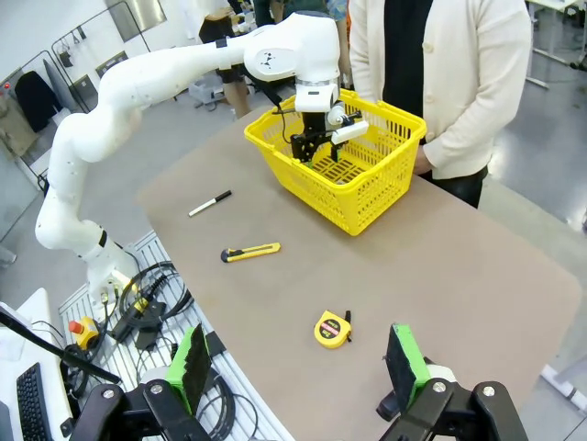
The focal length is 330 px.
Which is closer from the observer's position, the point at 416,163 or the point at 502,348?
the point at 502,348

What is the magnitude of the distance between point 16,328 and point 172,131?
3128 millimetres

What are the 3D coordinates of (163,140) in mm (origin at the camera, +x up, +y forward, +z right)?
(913, 3170, -1335)

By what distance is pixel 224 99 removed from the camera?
3.366 meters

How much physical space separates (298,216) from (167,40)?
4036 millimetres

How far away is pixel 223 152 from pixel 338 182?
1.459 feet

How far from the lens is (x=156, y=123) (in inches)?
138.26

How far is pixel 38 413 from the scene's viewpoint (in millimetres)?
657

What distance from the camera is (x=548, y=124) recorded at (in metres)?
2.000

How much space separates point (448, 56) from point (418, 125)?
174 mm

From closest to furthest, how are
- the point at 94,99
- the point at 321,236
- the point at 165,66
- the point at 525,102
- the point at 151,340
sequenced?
the point at 165,66
the point at 321,236
the point at 151,340
the point at 525,102
the point at 94,99

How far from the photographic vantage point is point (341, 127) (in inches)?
24.27

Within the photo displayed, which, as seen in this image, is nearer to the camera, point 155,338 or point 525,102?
point 155,338

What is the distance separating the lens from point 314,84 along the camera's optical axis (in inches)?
22.91

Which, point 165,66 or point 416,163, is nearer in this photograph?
point 165,66

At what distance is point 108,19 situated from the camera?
302.7 centimetres

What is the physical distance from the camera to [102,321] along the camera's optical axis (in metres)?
0.907

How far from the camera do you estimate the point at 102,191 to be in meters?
2.905

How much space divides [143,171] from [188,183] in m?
2.210

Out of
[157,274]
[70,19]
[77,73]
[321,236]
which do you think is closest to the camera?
[321,236]

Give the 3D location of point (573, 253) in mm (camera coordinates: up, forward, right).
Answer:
(-132, 1377, 1550)

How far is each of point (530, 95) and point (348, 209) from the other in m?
2.862

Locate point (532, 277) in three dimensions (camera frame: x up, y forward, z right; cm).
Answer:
(-9.5, 53.8, 47.3)
